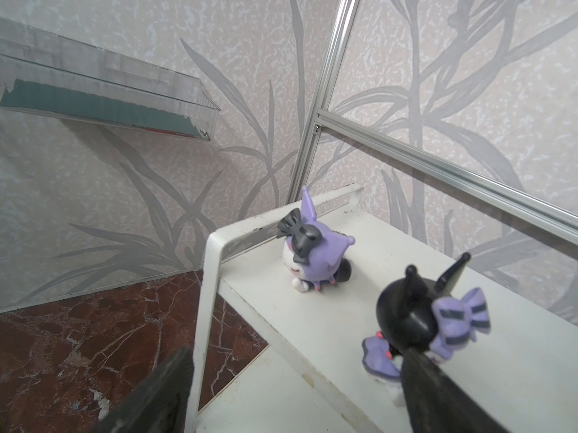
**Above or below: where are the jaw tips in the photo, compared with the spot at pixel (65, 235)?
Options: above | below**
below

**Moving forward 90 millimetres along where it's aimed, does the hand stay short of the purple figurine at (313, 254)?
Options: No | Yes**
No

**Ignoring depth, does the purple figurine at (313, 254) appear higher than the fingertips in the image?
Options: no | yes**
yes

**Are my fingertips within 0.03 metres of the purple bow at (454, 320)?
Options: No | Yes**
No

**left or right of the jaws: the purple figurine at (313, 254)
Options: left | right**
right

